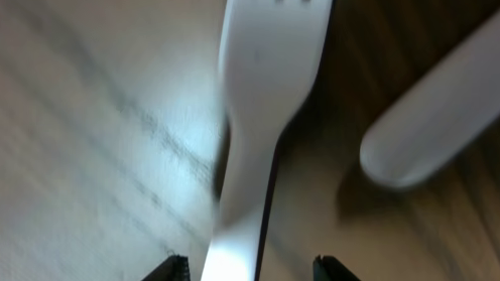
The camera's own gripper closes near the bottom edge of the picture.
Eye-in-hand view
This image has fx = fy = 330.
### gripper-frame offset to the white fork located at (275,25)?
Right by 8 millimeters, then up by 66 millimeters, then forward by 16 millimeters.

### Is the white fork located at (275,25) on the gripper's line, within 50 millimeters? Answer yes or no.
No.

